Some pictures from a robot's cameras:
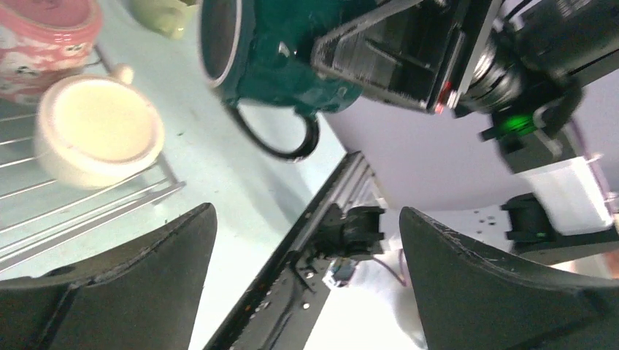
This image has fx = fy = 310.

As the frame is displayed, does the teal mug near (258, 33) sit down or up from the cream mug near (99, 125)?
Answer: Up
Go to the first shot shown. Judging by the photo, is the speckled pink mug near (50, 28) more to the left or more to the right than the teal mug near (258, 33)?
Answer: Left
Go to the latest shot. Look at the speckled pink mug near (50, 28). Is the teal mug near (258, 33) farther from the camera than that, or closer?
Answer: Closer
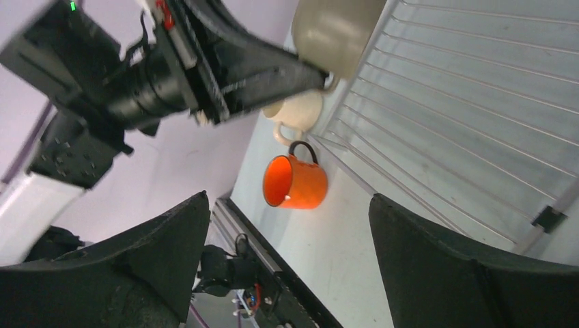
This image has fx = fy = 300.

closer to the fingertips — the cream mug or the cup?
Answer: The cup
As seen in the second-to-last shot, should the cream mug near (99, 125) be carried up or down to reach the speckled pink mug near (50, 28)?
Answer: Up
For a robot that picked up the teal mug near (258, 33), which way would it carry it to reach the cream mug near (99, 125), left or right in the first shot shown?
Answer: Left
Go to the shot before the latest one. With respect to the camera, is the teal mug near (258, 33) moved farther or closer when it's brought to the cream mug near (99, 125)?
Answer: Farther
